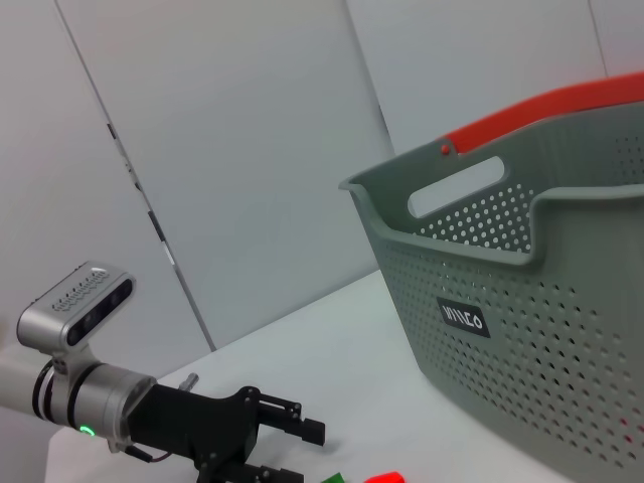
Looking through the camera, the point at <440, 461> is about 458 millimeters away.
Given the point at <443, 294> and the point at <406, 195>, the farther one from the lens is the point at <406, 195>.
A straight line from the point at <535, 315> to the point at <185, 209> would be 612 millimeters long.
Depth-wise, of the point at <185, 209> and the point at <535, 315>, the nearer is the point at <535, 315>.
Seen from the camera, the point at <349, 269> lies at a depth of 948 millimeters.
As the crow flies, the point at <611, 354> to the point at <443, 294> is 145 millimeters.
As far as I can tell, the point at <611, 354> is 298 millimeters from the camera.
